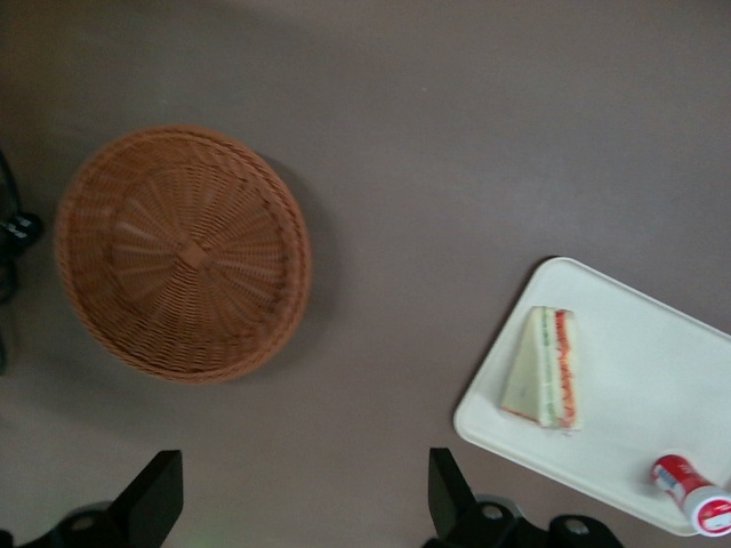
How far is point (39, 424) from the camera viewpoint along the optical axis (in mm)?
603

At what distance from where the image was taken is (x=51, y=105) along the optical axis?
1.701 feet

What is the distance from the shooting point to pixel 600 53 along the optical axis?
48.2cm

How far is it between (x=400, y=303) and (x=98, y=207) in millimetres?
370

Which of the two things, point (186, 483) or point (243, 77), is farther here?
point (186, 483)

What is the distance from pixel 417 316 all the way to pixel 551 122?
27.2 cm

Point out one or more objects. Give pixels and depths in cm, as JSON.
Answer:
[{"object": "sandwich", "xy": [546, 368], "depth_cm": 49.6}, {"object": "small red-capped bottle", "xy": [685, 491], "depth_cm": 52.2}, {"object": "cream tray", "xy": [651, 400], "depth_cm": 55.5}, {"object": "reddish-brown wicker basket", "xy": [182, 250], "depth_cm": 52.7}]

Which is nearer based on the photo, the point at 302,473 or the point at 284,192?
the point at 284,192

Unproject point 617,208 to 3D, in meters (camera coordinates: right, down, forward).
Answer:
(0.289, -0.083, 0.513)

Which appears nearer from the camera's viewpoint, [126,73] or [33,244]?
[126,73]

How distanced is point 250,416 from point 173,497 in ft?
1.561

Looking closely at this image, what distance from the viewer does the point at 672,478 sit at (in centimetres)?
54.5

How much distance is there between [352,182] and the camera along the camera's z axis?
1.708ft

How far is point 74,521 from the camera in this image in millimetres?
97

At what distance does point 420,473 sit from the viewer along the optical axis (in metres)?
0.591

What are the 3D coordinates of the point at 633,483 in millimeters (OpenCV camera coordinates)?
(348, 268, 578)

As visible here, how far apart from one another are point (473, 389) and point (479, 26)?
0.424 metres

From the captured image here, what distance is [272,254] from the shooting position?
52.5cm
